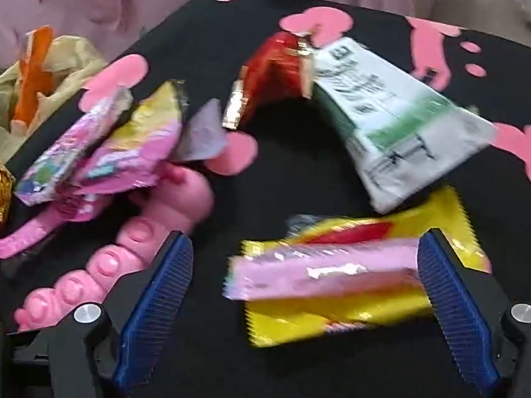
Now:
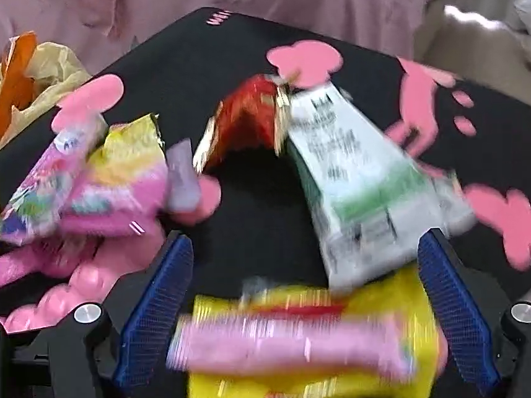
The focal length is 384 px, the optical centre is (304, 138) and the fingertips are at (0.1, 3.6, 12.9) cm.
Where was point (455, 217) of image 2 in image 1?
[482, 139]
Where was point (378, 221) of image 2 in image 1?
[412, 147]
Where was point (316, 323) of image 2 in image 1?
[364, 247]
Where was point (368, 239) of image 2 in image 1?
[404, 160]
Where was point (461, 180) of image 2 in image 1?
[481, 114]
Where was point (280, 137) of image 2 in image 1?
[308, 83]
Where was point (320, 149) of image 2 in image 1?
[347, 91]
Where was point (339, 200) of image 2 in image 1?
[373, 129]
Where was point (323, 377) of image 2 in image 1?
[379, 296]
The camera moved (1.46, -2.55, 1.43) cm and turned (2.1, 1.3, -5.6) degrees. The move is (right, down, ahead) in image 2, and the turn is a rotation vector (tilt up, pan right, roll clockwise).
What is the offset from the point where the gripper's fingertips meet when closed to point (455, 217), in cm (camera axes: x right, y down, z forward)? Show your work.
Match in image 1: (482, 139)
Lens distortion: too large to triangulate
Depth by eye ~ 18.6 cm
Right of the camera ~ 7.8 cm
Down from the camera ~ 4.1 cm
From the fingertips = (right, down, depth) - fingertips = (7.8, 4.1, 18.6) - (0.1, 3.6, 12.9) = (7.7, 0.5, 5.7) cm
Between the fingers? no
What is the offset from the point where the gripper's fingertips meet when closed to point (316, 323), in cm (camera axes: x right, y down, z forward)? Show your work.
Match in image 1: (364, 247)
Lens distortion: too large to triangulate
Depth by eye ~ 16.3 cm
Right of the camera ~ 0.5 cm
Down from the camera ~ 8.5 cm
From the fingertips = (right, down, depth) - fingertips = (0.5, 8.5, 16.3) - (0.1, 3.6, 12.9) = (0.4, 4.9, 3.4) cm
Between the fingers? no
